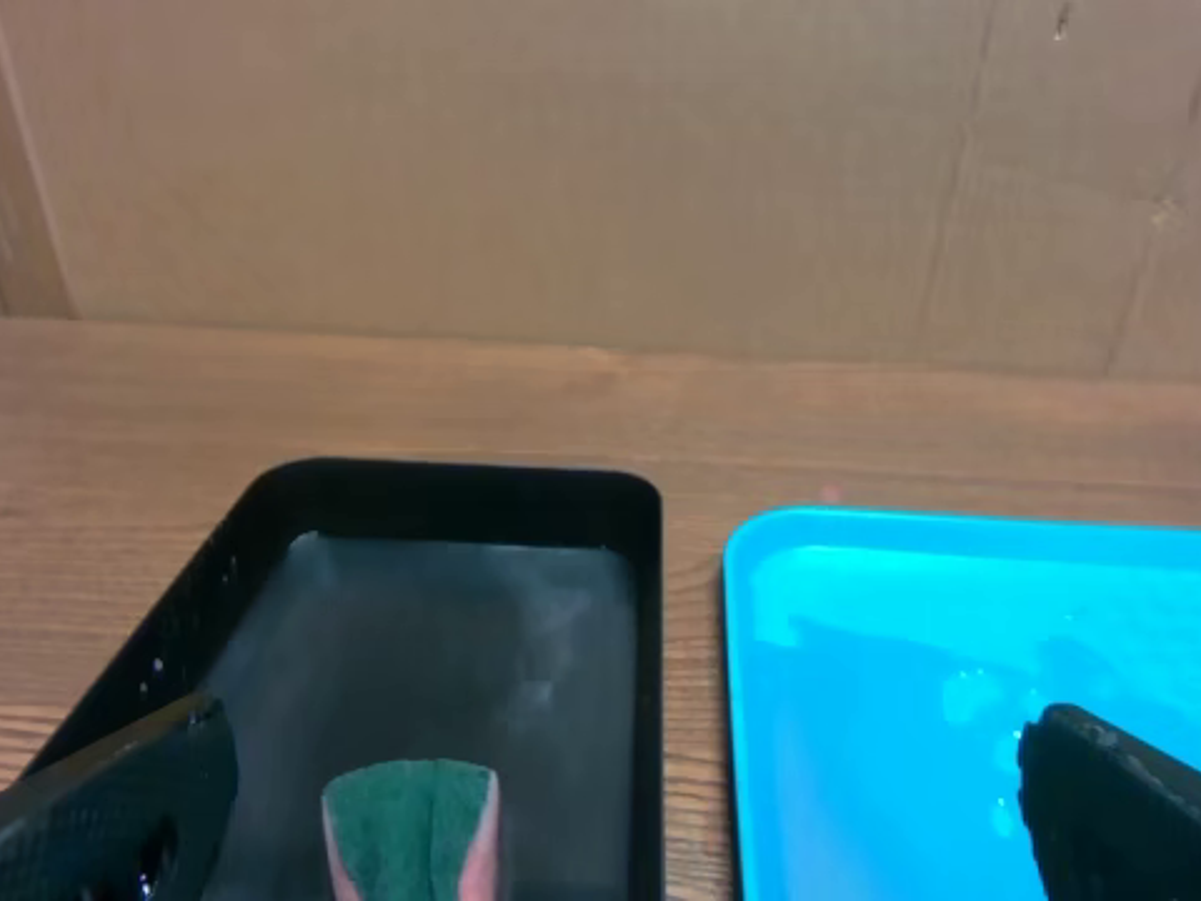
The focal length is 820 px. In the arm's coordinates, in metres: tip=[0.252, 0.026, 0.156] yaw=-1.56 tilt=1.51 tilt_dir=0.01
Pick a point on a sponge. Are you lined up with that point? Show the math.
Sponge: at (409, 809)
Spot straight below the gripper: below the image
Offset right in the image: about -0.059 m
Offset up in the image: about 0.089 m
Image right, in the arm's axes = (cos(yaw), sin(yaw)) = (cos(-1.56), sin(-1.56)) = (0.011, -1.000)
Image up, in the arm's axes = (-sin(yaw), cos(yaw)) = (1.000, 0.011)
Move = offset right * image right + offset up * image up = -0.059 * (0.011, -1.000) + 0.089 * (1.000, 0.011) = (0.088, 0.060) m
New position = tip + move = (0.252, 0.026) + (0.088, 0.060) = (0.340, 0.086) m
Length of the move = sqrt(0.088^2 + 0.060^2) = 0.107 m
Lined up (within 0.02 m)? 0.107 >= 0.02, so no
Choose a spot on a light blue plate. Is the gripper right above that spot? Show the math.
Light blue plate: at (919, 624)
Spot straight below the gripper: below the image
Offset right in the image: about 0.134 m
Offset up in the image: about 0.210 m
Image right, in the arm's axes = (cos(yaw), sin(yaw)) = (cos(-1.56), sin(-1.56)) = (0.011, -1.000)
Image up, in the arm's axes = (-sin(yaw), cos(yaw)) = (1.000, 0.011)
Move = offset right * image right + offset up * image up = 0.134 * (0.011, -1.000) + 0.210 * (1.000, 0.011) = (0.211, -0.132) m
New position = tip + move = (0.252, 0.026) + (0.211, -0.132) = (0.463, -0.106) m
Length of the move = sqrt(0.211^2 + (-0.132)^2) = 0.249 m
Lined up (within 0.02 m)? 0.249 >= 0.02, so no
